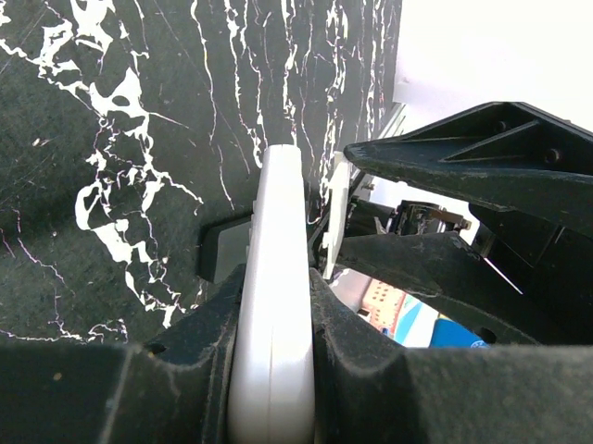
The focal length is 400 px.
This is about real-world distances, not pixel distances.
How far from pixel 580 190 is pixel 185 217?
19.3 cm

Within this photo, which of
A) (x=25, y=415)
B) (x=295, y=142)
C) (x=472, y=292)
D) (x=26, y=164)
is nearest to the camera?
(x=25, y=415)

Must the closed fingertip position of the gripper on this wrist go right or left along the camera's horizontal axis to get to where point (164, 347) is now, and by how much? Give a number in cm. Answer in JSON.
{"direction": "left", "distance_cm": 1.9}

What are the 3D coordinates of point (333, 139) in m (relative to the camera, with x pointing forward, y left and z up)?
(0.442, -0.040, 0.091)

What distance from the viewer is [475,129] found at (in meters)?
0.181

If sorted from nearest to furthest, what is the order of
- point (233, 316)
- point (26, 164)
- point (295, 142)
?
point (233, 316), point (26, 164), point (295, 142)

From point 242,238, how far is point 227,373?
8.05 inches

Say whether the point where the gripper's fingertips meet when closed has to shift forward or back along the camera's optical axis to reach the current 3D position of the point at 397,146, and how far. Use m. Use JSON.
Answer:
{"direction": "forward", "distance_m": 0.024}

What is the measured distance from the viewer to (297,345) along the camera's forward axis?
83 millimetres

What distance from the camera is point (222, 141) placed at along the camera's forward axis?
25.4cm

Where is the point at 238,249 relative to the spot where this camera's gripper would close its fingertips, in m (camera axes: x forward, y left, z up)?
(0.134, 0.034, 0.000)

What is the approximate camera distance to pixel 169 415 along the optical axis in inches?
1.99

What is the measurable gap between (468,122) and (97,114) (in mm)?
161

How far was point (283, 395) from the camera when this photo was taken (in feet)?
0.241

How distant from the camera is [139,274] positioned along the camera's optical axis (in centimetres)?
21.5

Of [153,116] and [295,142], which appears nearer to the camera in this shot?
[153,116]

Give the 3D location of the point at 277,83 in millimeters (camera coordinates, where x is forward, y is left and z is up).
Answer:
(299, 14, 103)

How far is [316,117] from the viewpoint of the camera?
0.383 metres

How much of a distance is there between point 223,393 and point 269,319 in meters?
0.018

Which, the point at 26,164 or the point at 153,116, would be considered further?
the point at 153,116

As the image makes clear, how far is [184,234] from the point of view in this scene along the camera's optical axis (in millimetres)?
243

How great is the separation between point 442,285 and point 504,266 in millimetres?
44

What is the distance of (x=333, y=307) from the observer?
0.339 feet

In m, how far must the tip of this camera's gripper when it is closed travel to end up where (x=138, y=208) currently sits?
0.095

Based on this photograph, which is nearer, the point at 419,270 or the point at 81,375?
the point at 81,375

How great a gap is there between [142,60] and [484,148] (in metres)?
0.154

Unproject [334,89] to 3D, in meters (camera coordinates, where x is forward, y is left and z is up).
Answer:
(0.409, -0.039, 0.135)
